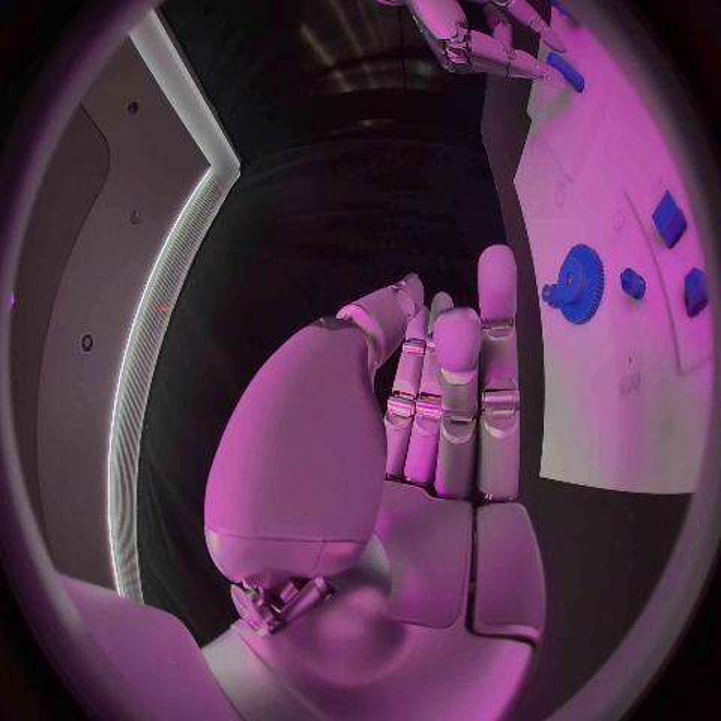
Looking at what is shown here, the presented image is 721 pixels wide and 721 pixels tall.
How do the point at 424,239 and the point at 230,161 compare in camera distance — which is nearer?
the point at 424,239

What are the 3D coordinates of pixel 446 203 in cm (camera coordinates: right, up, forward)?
(33.3, 50.2, 68.6)

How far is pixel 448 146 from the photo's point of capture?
76.3 centimetres

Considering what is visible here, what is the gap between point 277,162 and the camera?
1013 mm

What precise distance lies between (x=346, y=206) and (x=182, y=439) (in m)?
1.111

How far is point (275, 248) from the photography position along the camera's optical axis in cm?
80.1

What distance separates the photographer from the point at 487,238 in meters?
0.620

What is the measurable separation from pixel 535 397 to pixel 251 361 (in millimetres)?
801

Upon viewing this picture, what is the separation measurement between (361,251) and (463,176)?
0.564 metres

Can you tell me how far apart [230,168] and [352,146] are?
94.7 centimetres

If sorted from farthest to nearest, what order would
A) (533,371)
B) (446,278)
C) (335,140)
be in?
(335,140) → (446,278) → (533,371)

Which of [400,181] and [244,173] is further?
[244,173]

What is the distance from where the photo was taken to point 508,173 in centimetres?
25.9

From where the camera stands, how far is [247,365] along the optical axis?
69.5cm

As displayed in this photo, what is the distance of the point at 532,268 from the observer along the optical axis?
214 millimetres

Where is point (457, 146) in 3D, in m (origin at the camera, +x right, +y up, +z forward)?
(0.477, 0.870, 0.752)

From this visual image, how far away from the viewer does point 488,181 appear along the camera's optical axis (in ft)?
2.213

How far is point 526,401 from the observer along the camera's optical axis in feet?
0.764

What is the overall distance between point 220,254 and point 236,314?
42.2 cm

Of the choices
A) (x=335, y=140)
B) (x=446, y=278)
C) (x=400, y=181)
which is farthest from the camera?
(x=335, y=140)

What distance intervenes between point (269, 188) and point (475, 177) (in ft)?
3.534

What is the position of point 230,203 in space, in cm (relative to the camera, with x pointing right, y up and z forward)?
(-87.2, 83.1, 103.0)
